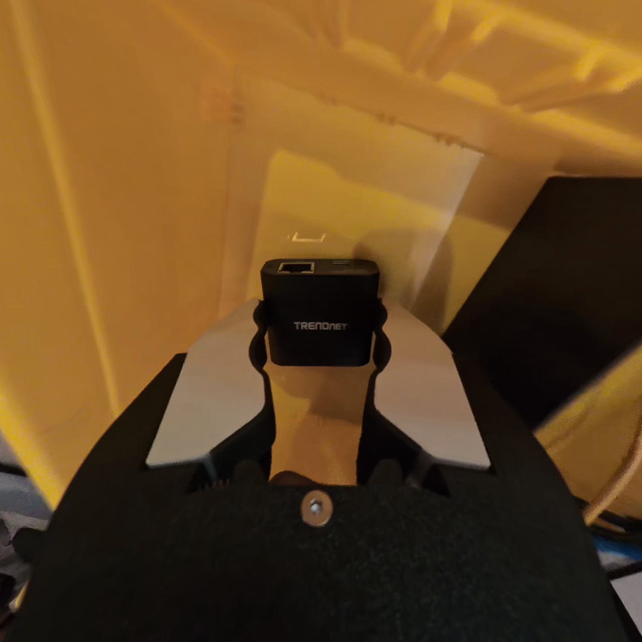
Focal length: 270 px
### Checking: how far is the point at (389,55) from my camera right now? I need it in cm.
Approx. 6.0 centimetres.

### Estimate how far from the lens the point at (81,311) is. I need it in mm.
Approx. 74 millimetres.

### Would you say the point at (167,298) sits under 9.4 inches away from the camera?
Yes.

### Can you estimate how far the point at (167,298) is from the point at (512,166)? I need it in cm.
Approx. 15.3 centimetres.

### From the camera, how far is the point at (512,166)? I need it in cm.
Approx. 11.4 centimetres.

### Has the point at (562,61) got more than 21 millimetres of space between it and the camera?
Yes.

